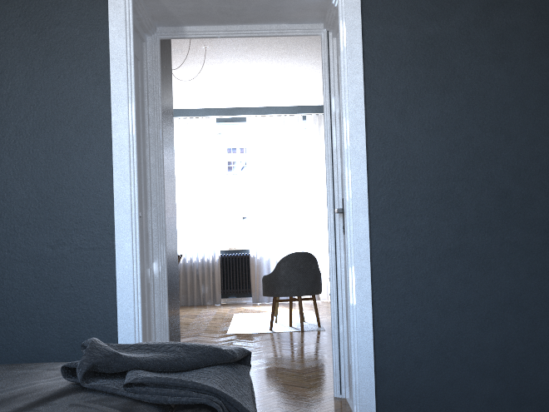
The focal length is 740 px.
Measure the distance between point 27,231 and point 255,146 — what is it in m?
7.66

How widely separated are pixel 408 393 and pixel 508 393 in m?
0.48

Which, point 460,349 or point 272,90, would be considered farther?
point 272,90

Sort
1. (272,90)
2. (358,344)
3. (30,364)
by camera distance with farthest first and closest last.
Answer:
1. (272,90)
2. (358,344)
3. (30,364)

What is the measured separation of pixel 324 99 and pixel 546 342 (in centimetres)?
190

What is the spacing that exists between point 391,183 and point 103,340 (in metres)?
1.53

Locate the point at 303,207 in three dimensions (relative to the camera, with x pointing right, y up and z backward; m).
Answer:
(0.43, -0.03, -10.91)

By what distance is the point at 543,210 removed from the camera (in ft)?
11.4

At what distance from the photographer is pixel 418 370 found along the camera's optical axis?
3433mm

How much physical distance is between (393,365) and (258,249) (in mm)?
7487

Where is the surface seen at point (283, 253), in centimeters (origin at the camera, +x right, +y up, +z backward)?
(13, -70, -1088)

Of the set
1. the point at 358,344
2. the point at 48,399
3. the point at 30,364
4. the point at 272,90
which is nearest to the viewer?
the point at 48,399

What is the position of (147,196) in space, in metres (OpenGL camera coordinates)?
(-0.73, 0.06, -4.30)

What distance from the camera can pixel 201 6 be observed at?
13.3ft

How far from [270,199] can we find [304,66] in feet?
8.62

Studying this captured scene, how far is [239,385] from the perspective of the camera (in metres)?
2.02

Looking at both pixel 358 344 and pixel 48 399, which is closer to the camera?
pixel 48 399

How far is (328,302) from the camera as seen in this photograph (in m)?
10.6

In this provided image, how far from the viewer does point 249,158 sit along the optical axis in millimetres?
10980

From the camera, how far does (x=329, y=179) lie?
440 centimetres

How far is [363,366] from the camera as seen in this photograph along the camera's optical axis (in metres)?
3.40

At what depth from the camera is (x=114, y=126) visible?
11.3ft
